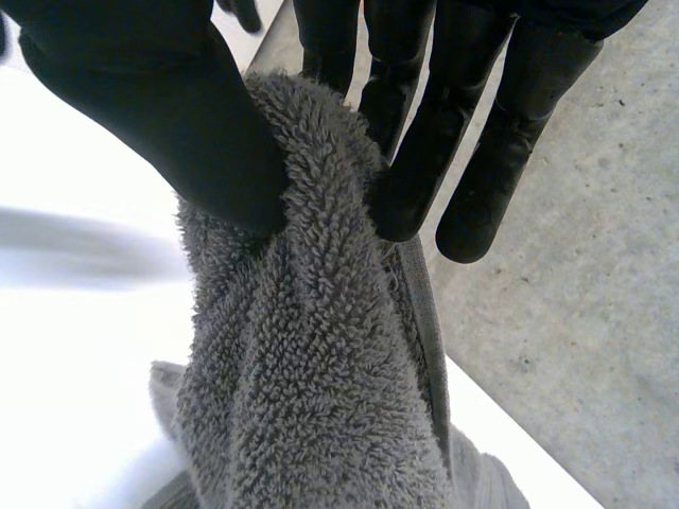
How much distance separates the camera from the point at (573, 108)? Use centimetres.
57.4 centimetres.
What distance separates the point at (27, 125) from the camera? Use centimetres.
49.4 centimetres.
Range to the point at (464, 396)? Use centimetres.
58.3 centimetres.
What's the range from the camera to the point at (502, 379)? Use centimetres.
61.3 centimetres.
